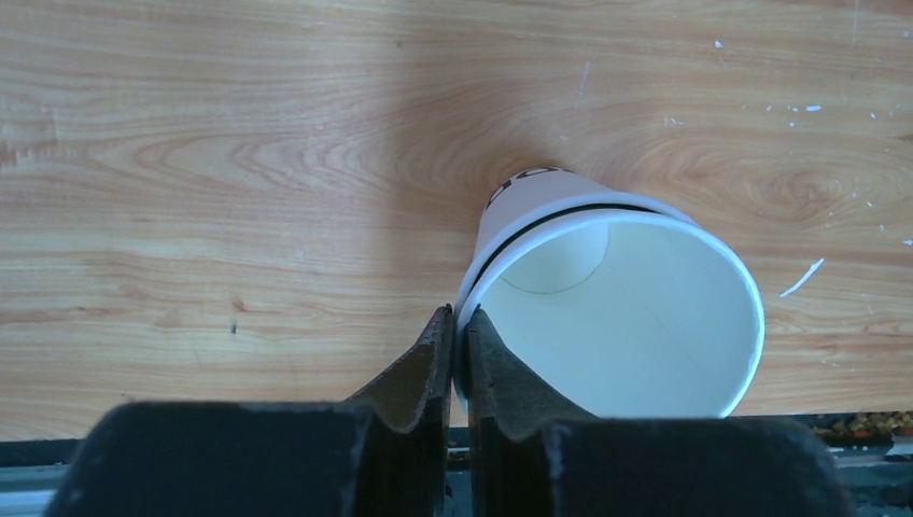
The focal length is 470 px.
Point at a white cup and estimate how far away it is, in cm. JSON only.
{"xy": [616, 293], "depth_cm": 20.5}
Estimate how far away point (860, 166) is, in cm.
26.6
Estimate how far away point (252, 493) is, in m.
0.030
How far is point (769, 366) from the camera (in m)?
0.319
